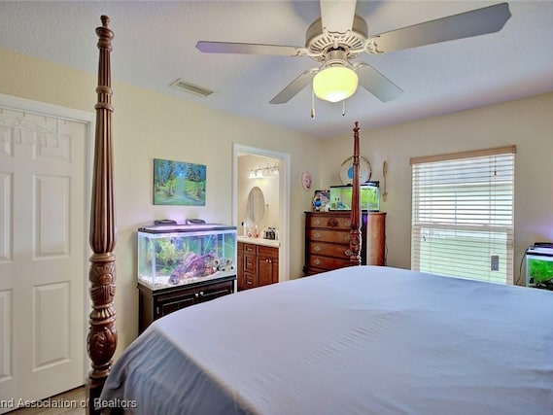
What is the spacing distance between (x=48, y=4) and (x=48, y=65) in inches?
28.7

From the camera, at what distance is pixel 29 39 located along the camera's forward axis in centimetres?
177

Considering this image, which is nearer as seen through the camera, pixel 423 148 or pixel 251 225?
pixel 423 148

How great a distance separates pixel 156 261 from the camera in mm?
2305

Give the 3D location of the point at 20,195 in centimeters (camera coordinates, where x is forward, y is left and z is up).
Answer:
(196, 177, 8)

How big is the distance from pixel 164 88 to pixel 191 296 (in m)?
1.83

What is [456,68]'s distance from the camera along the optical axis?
213cm

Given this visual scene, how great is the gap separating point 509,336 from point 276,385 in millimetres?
934

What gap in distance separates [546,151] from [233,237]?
2.96 metres

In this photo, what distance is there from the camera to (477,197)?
9.92 feet

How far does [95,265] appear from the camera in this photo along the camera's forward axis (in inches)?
44.2

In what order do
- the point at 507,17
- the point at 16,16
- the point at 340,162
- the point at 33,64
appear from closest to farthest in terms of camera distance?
the point at 507,17 < the point at 16,16 < the point at 33,64 < the point at 340,162

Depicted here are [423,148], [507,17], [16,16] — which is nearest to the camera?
[507,17]

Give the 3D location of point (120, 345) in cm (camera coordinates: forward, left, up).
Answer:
(242, 133, -118)

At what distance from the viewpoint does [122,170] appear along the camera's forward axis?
94.5 inches

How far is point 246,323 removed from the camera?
119 cm

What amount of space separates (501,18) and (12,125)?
2778 mm

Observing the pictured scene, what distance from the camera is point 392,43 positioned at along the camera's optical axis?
4.58 ft

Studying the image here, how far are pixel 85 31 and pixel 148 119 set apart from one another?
89 centimetres

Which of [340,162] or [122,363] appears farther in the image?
[340,162]

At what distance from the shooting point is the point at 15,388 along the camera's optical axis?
1925 mm

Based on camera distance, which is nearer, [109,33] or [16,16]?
[109,33]

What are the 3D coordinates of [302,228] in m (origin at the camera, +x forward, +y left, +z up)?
(4.04, -0.36, -0.30)
